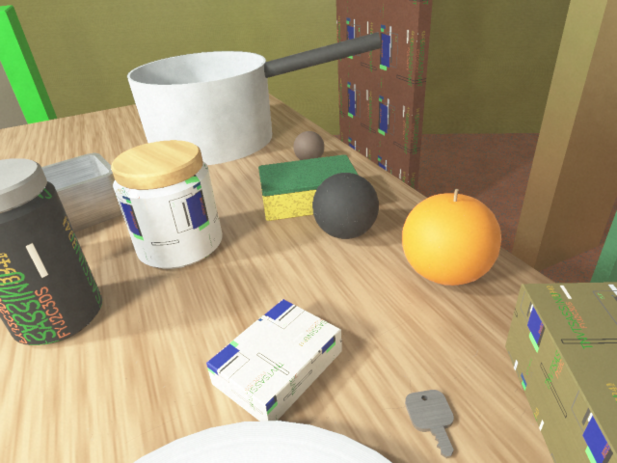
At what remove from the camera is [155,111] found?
1.953 feet

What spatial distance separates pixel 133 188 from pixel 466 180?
88.20 inches

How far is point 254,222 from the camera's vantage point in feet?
1.609

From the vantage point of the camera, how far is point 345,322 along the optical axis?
353 millimetres

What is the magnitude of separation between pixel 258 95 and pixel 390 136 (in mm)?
1262

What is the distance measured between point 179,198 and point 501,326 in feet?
0.940

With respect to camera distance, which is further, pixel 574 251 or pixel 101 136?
pixel 574 251

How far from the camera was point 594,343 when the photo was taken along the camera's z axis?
0.243 meters

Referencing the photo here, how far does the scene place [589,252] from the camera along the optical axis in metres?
1.792

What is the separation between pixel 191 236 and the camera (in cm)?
41.1

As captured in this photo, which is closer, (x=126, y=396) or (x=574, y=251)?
(x=126, y=396)

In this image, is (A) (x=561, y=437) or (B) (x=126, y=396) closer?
(A) (x=561, y=437)

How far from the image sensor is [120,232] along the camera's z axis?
491mm

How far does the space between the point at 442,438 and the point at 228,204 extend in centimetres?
35.6

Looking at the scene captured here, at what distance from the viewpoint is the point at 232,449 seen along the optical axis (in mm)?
255

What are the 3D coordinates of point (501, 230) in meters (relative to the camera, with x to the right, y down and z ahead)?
(0.865, -0.006, 1.964)

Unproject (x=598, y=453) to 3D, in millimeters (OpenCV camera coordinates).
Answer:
(136, 104, 205)
